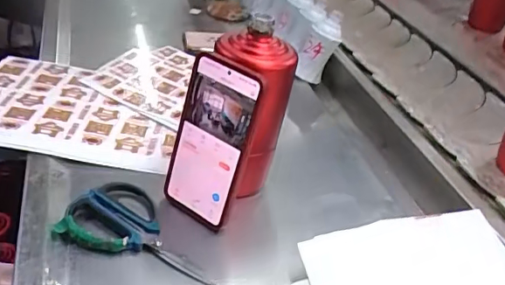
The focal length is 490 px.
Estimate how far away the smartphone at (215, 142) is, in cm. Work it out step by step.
Edges: (232, 63), (193, 217)
True size across the line of sight: about 15.8 cm
Size in pixels = sqrt((232 - 193)^2 + (217 - 63)^2) = 159 px
Distance = focal length * true size / size in pixels = 490 * 15.8 / 159 = 48.7 cm
